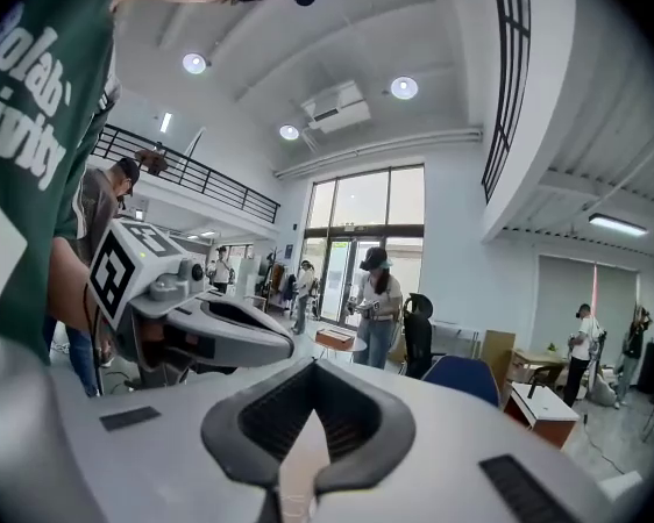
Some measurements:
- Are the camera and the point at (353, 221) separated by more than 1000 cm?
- no
